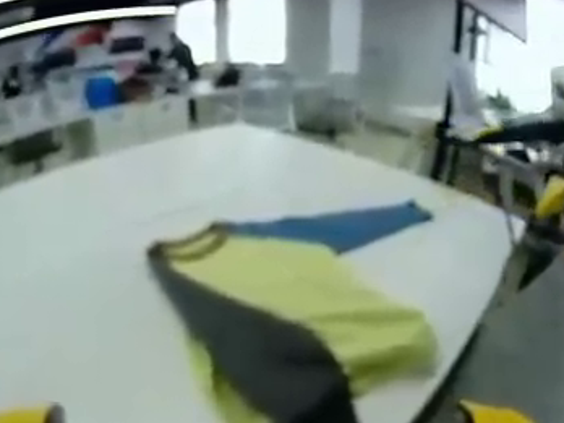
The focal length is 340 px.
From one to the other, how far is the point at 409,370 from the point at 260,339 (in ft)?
0.585

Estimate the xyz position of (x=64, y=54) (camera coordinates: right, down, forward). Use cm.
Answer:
(-361.8, -290.0, 464.6)

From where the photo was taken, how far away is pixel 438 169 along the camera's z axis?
3.737 ft

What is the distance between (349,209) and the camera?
2.403 ft

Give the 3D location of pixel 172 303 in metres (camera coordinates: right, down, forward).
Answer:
(-0.142, 0.118, 0.421)

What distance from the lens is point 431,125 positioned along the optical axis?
7.347 feet

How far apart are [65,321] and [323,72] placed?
14.821 feet

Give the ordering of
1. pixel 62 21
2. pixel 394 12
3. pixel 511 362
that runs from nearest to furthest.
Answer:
pixel 511 362 < pixel 394 12 < pixel 62 21

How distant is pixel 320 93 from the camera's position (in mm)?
3756

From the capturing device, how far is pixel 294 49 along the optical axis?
4528 millimetres

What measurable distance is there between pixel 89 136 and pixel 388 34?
14.341 ft

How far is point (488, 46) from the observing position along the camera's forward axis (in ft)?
4.724

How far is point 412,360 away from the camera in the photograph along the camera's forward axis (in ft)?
1.118

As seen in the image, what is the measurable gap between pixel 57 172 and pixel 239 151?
1.965 ft

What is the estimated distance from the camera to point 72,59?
4.770m

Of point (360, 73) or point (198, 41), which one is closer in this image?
point (360, 73)

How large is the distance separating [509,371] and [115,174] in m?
1.007

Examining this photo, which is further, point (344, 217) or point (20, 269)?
point (344, 217)

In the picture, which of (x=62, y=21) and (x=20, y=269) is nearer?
(x=20, y=269)

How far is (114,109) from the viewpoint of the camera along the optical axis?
2224 mm

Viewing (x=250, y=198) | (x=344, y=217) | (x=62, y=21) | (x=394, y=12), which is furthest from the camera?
(x=62, y=21)

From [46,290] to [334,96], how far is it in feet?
12.733

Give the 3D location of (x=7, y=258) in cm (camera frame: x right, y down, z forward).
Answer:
(-53.0, 6.9, 50.9)
